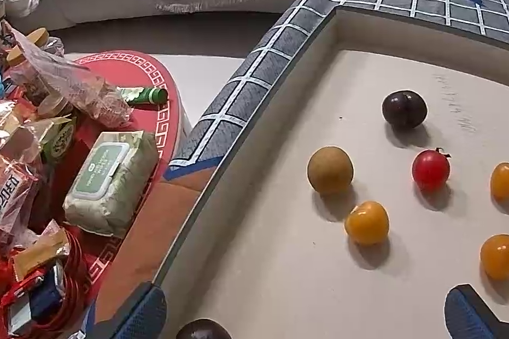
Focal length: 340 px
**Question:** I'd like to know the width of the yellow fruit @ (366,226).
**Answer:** 2.2 centimeters

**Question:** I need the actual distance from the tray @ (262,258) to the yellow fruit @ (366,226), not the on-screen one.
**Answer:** 5.7 centimeters

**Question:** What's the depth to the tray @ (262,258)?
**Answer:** 17.6 centimeters

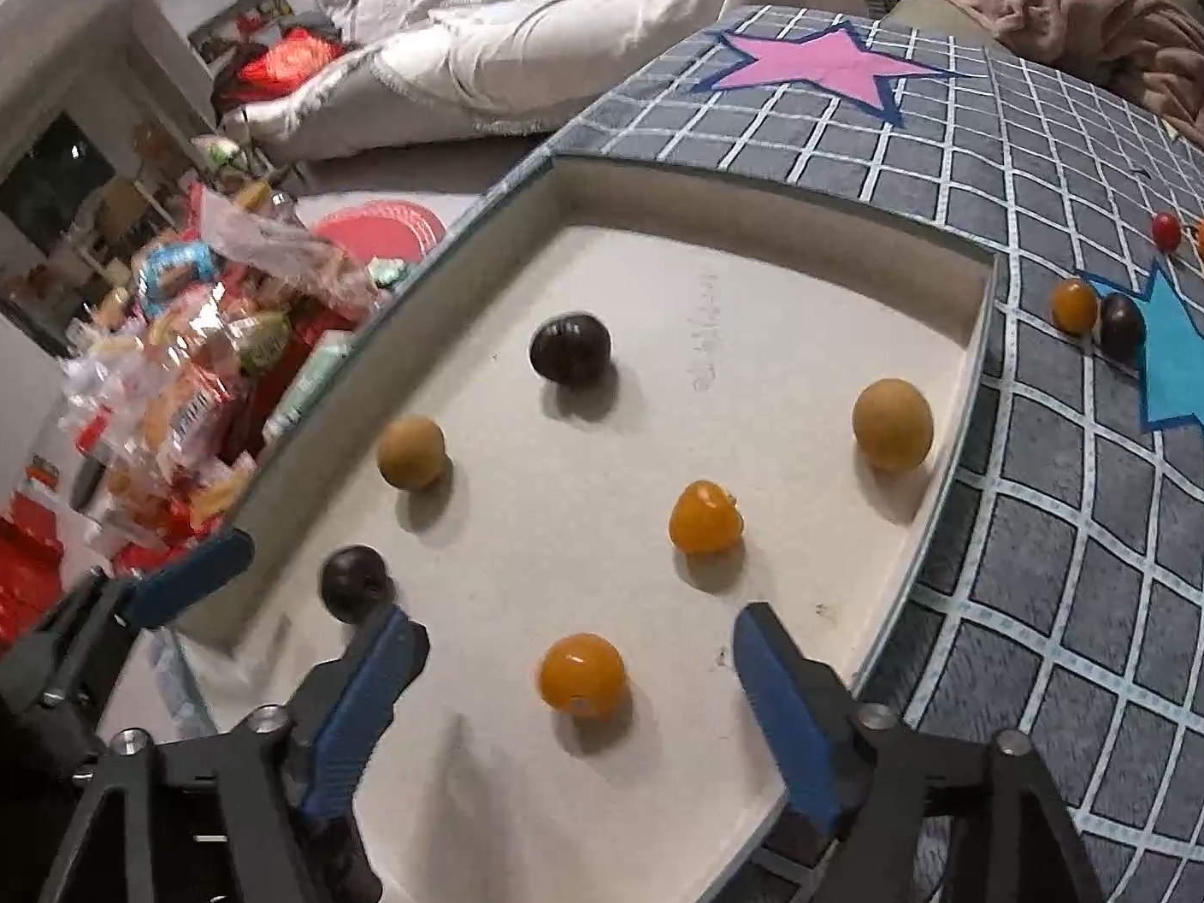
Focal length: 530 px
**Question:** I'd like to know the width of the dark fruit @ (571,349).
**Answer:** 2.8 centimeters

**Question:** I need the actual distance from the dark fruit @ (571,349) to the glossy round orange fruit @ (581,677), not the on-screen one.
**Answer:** 10.6 centimeters

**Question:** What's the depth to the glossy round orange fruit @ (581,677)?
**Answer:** 12.5 centimeters

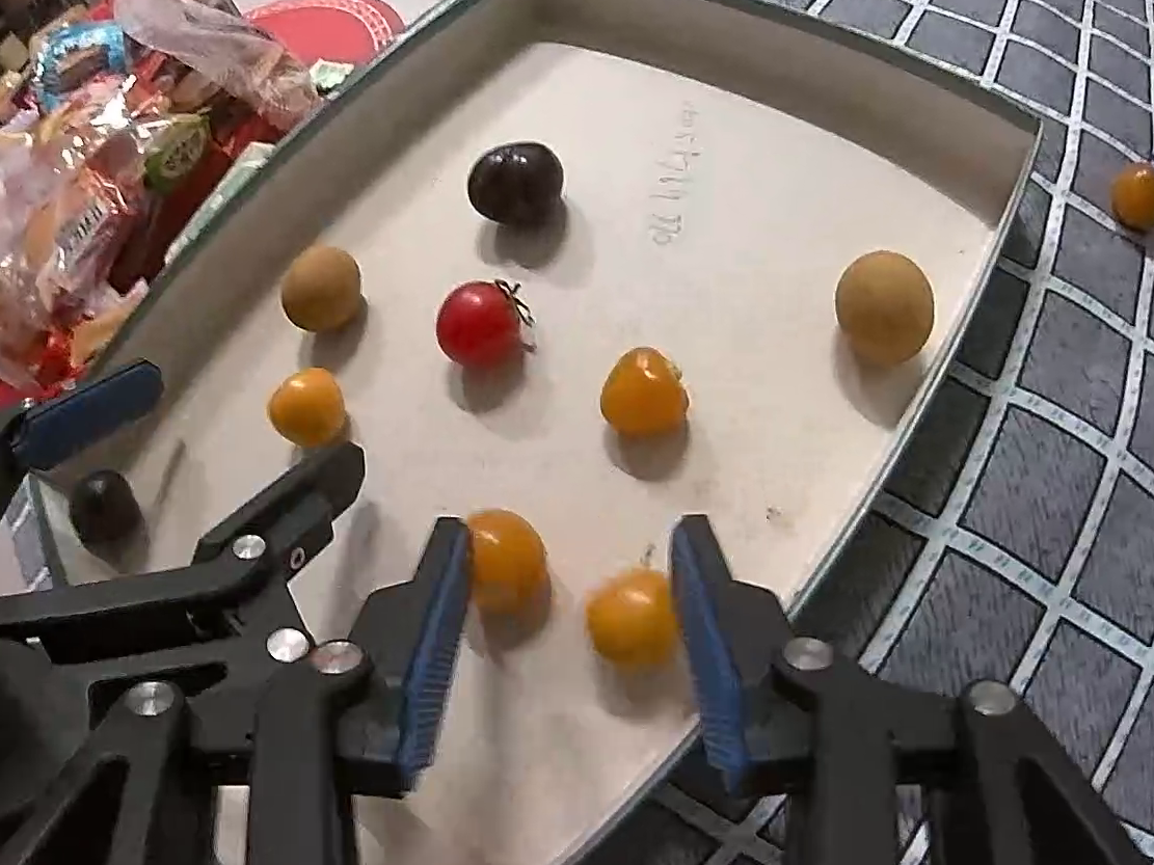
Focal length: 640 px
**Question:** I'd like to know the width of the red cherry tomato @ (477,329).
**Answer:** 2.2 centimeters

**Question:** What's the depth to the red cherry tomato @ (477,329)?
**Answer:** 16.3 centimeters

